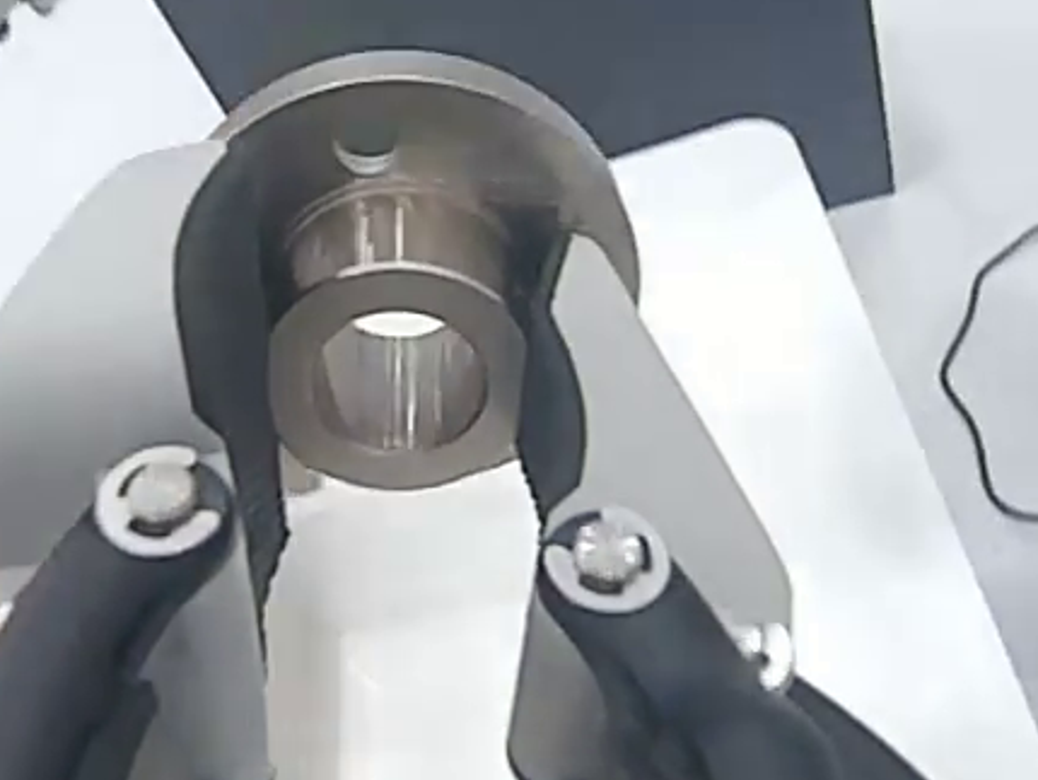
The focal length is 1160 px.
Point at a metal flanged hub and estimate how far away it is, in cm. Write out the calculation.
Location: (416, 189)
Endpoints: (404, 53), (479, 469)
Apparent span = sqrt((479 - 404)^2 + (469 - 53)^2) = 423 px
Actual span ≈ 4.7 cm
Distance = focal length * actual span / apparent span = 1160 * 4.7 / 423 = 12.9 cm
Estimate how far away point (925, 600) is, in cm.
45.6
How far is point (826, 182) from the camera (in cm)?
146.7
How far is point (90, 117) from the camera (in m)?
2.450
